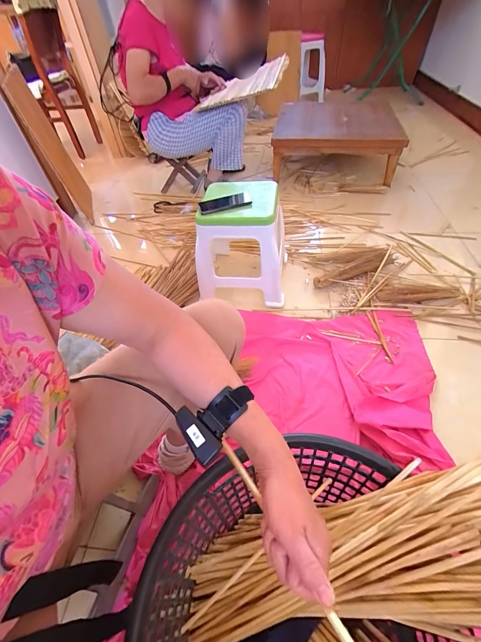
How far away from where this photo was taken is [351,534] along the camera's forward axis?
44.1 centimetres

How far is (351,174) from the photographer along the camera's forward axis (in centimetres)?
183.6

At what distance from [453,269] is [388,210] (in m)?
0.489

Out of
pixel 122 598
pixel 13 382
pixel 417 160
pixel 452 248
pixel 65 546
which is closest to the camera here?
pixel 13 382

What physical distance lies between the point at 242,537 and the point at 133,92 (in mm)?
1651

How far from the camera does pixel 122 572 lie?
0.578 m

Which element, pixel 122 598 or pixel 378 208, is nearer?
pixel 122 598

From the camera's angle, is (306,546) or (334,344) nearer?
(306,546)

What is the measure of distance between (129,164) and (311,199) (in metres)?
1.543

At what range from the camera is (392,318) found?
981 millimetres

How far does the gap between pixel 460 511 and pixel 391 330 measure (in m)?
0.627

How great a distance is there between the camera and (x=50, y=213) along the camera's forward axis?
21.4 cm

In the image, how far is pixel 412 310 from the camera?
0.995 m

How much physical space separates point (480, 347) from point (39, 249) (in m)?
1.131

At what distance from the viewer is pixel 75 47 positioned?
1.638 meters

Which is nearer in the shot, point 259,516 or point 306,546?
point 306,546

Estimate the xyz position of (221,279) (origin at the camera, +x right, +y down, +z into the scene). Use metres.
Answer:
(-0.064, -0.144, 1.001)

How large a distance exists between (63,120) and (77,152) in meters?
0.198

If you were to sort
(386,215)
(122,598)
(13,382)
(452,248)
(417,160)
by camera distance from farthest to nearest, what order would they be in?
(417,160), (386,215), (452,248), (122,598), (13,382)

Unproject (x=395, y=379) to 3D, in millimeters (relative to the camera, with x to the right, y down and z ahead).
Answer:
(443, 167, 823)

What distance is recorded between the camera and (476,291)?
3.447 feet

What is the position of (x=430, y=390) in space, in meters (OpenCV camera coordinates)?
(0.518, 0.189, 0.785)

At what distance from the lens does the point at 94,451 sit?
0.448 metres
